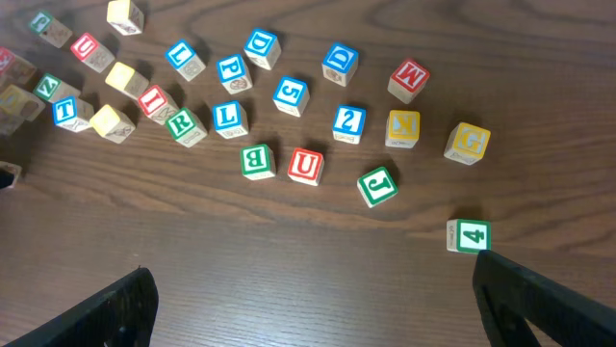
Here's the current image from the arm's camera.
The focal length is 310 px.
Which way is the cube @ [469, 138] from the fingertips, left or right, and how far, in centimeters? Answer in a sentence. Measured left/right from the fingertips, the cube @ [469, 138] sits 16.0 centimeters to the right.
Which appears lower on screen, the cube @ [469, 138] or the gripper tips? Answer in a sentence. In the image, the gripper tips appear lower than the cube @ [469, 138].
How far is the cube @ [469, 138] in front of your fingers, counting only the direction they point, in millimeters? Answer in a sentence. Along where the gripper points, the separation between its tips and the cube @ [469, 138] is 222 millimeters.
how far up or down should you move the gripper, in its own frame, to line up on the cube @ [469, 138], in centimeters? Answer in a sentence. The TCP, moving up or down in the end effector's frame to center on the cube @ [469, 138], needs to go 2.6 centimeters down.
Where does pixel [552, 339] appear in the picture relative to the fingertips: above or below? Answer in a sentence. In the picture, pixel [552, 339] is below the fingertips.
